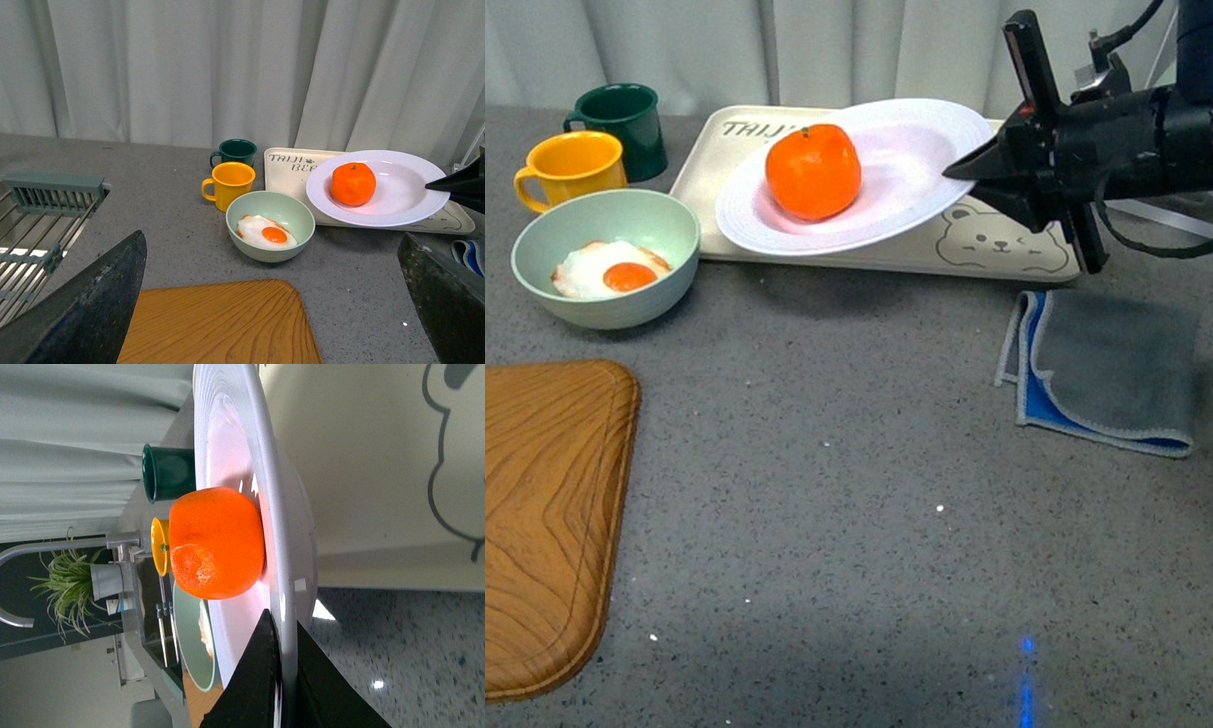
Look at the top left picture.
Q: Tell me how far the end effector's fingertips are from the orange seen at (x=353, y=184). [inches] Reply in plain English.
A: The orange seen at (x=353, y=184) lies roughly 15.5 inches from the fingertips.
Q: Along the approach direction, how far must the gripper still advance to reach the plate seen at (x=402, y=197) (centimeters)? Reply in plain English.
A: The fingertips would draw level with the plate seen at (x=402, y=197) after a forward move of 31.5 centimeters.
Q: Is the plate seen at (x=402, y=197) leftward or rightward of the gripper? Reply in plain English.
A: To reach the plate seen at (x=402, y=197), the hand has to go right.
